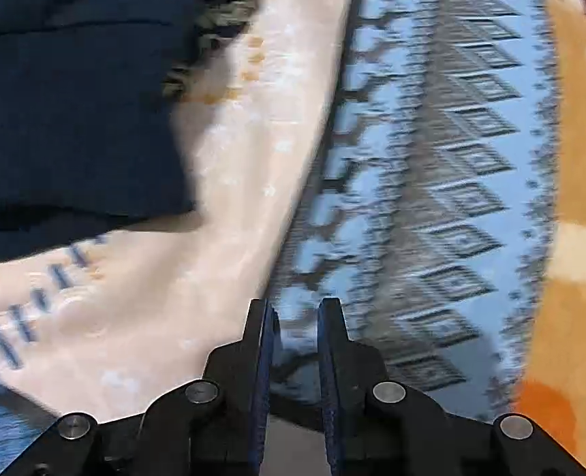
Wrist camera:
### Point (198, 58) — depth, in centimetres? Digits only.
15.0

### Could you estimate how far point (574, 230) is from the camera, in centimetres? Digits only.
11.9

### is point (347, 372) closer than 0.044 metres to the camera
no

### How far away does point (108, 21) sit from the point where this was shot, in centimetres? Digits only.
11.3

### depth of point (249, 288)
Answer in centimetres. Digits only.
12.2

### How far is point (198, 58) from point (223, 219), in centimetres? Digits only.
6.8

